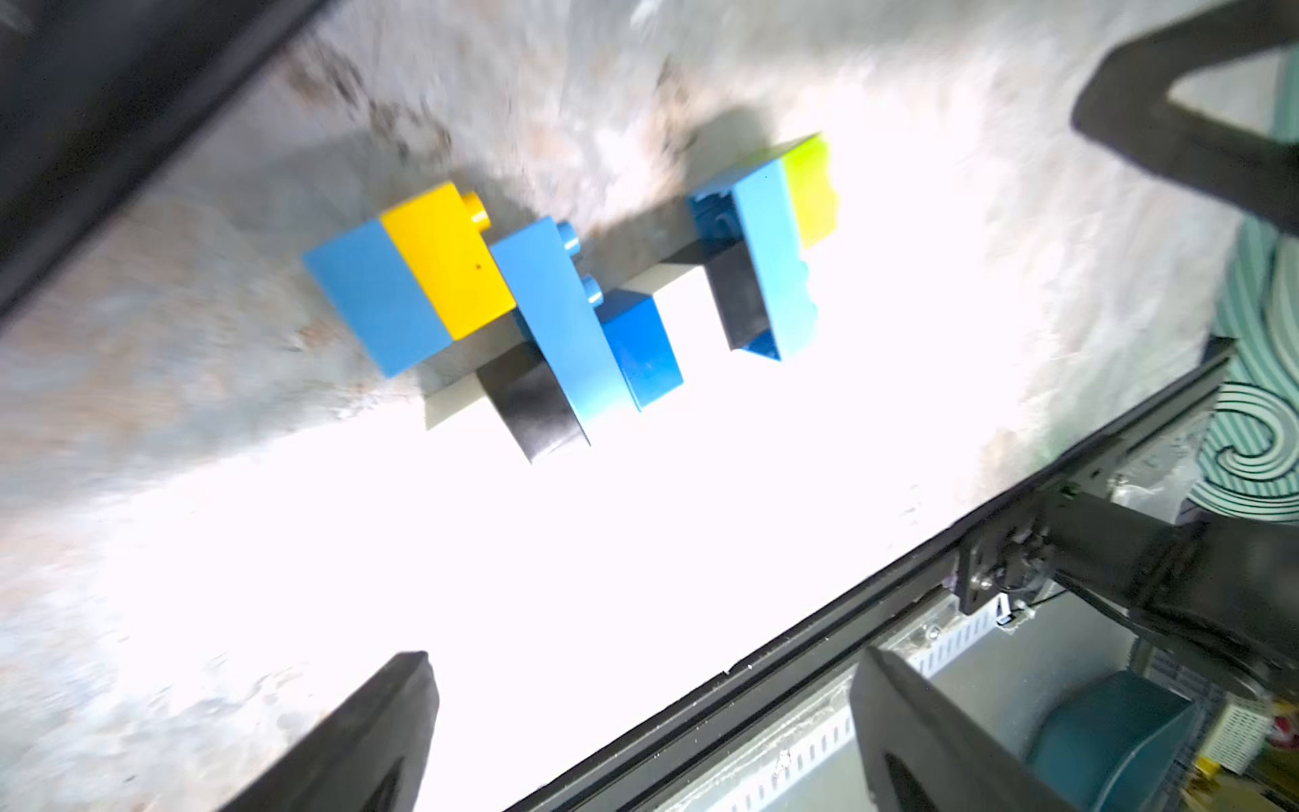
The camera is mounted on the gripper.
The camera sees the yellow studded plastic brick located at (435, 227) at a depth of 11.5 cm.
